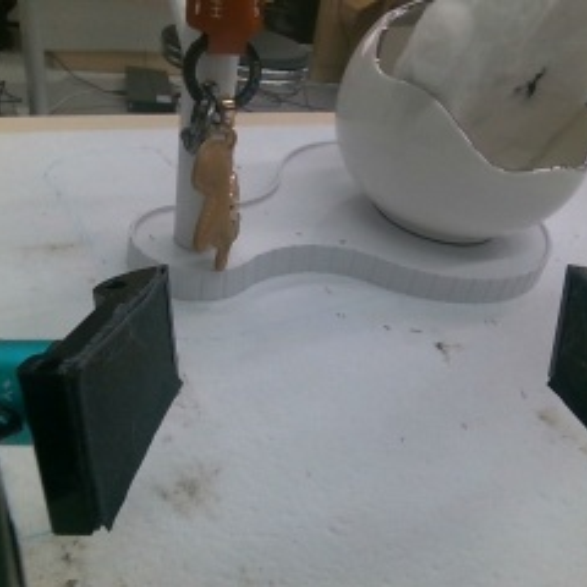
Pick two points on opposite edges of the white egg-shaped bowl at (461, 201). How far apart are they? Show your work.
Actual size ~ 12.4 cm
Edges: (345, 72), (563, 204)
Size in the image = sqrt((563 - 345)**2 + (204 - 72)**2) = 255 px
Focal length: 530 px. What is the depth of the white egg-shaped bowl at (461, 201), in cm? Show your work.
Depth = focal length * actual size / size in the image = 530 * 12.4 / 255 = 25.8 cm
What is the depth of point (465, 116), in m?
0.253
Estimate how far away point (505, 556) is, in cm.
16.1
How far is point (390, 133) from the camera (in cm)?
24.1
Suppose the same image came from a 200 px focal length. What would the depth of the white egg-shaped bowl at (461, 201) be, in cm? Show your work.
Depth = focal length * actual size / size in the image = 200 * 12.4 / 255 = 9.7 cm
